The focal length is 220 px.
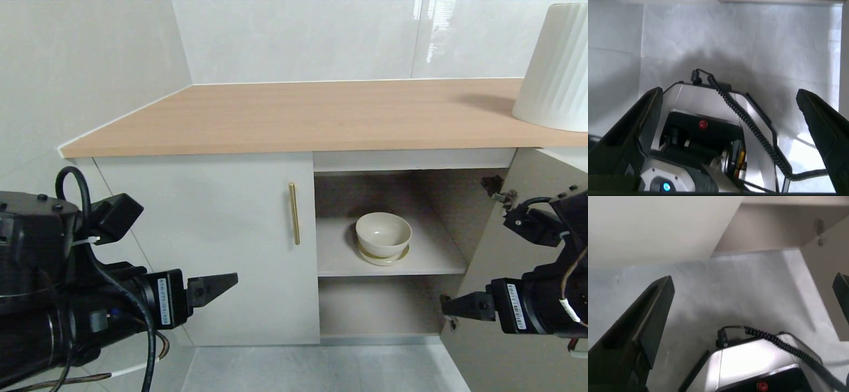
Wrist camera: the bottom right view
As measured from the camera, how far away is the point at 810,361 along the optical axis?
0.592 meters

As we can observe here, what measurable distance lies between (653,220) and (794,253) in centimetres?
65.7

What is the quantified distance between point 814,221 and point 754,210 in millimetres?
200

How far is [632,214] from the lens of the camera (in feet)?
1.215

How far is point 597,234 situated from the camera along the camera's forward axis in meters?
0.425

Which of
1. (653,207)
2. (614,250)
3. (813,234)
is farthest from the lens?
(813,234)

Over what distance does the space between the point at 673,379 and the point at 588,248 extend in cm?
45.7

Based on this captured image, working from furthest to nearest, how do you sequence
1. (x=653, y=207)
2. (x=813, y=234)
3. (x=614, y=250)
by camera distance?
(x=813, y=234)
(x=614, y=250)
(x=653, y=207)

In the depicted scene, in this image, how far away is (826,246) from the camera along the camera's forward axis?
0.640 m

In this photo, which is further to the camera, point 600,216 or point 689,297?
point 689,297

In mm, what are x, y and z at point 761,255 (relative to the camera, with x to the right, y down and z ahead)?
(174, -156, 852)

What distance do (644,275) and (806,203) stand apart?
550 millimetres

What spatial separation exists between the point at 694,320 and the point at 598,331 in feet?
0.954

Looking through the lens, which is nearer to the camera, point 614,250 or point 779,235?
point 614,250

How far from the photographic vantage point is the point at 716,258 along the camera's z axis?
0.820 metres

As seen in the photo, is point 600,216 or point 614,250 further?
point 614,250

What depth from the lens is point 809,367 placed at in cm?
59.3

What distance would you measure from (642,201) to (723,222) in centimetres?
17.3

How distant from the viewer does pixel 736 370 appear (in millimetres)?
542

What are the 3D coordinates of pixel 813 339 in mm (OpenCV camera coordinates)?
(392, 189, 856)

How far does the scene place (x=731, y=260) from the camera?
2.719ft

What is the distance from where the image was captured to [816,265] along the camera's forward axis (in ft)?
2.313

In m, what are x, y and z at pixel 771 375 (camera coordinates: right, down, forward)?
(0.140, 0.217, 0.563)
